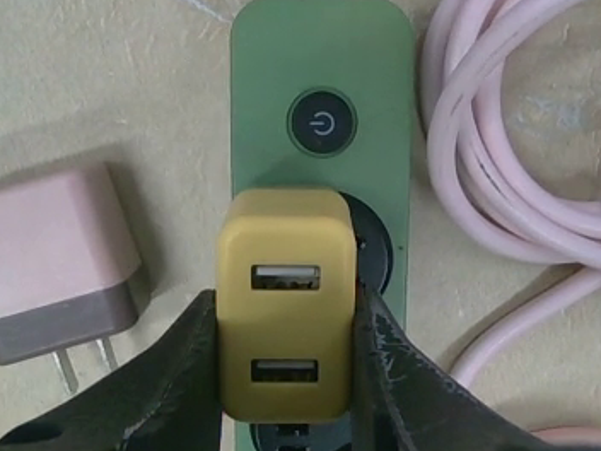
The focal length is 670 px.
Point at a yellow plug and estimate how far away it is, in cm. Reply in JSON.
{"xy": [284, 298], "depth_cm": 12.2}
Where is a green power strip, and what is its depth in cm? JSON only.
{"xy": [323, 67], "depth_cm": 16.3}
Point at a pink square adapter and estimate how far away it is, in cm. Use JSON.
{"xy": [45, 255], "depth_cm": 16.7}
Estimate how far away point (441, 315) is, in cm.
20.6
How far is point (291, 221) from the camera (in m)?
0.121
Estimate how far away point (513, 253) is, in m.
0.190
